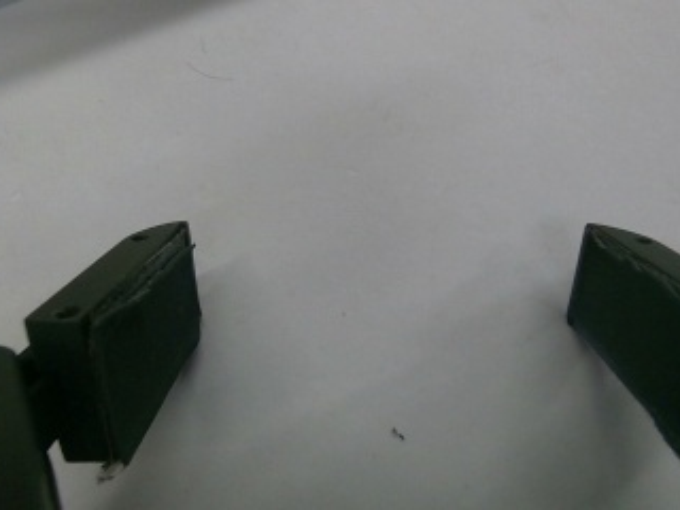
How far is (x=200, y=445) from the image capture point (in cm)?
9.3

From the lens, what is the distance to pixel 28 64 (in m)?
0.137

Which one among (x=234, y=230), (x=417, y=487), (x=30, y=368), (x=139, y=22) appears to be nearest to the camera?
(x=30, y=368)

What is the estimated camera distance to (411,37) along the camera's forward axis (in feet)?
0.463

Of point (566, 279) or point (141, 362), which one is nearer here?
point (141, 362)

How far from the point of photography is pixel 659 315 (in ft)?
0.218

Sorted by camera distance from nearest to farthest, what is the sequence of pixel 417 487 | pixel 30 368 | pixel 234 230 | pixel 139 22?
pixel 30 368 < pixel 417 487 < pixel 234 230 < pixel 139 22

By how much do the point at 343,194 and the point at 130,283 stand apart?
0.061 m

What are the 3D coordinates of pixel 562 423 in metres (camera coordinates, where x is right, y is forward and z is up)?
(0.046, 0.094, -0.035)

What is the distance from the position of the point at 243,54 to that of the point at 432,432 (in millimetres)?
117

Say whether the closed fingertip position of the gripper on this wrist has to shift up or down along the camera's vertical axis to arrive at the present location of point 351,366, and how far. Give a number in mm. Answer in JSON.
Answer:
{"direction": "down", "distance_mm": 22}

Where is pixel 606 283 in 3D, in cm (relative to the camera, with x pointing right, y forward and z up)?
(4.6, 7.8, -0.5)

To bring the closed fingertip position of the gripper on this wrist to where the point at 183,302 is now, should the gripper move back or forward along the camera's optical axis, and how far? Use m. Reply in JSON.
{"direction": "back", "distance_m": 0.026}

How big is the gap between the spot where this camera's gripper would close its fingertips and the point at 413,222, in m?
0.012

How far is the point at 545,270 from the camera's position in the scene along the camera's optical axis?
0.355 ft

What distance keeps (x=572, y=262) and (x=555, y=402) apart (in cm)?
3.4

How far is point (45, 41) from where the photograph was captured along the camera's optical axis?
0.141 m

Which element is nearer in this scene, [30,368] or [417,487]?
[30,368]

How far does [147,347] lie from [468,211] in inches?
3.13

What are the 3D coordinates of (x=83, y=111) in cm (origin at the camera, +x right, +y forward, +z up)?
(-7.1, 13.0, 4.0)

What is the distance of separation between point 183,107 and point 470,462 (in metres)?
0.115

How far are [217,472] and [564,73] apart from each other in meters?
0.140

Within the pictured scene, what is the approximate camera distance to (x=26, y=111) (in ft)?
0.426

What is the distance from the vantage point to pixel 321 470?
0.091 metres

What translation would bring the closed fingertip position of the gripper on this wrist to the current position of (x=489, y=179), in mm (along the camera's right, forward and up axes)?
(26, 8, 22)

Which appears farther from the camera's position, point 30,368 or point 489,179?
point 489,179

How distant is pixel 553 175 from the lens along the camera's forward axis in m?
0.119
